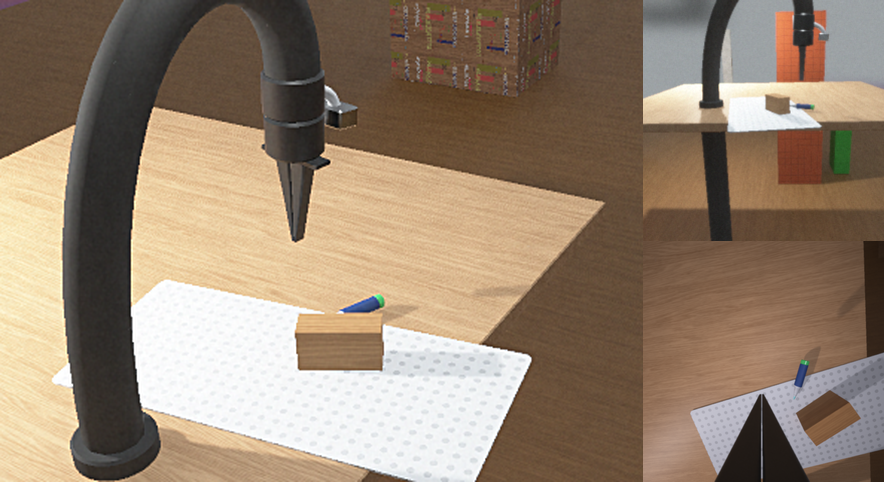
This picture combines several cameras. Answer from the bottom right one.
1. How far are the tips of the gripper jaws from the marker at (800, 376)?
Roughly 4.2 in.
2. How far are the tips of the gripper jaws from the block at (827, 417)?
Roughly 5.2 in.
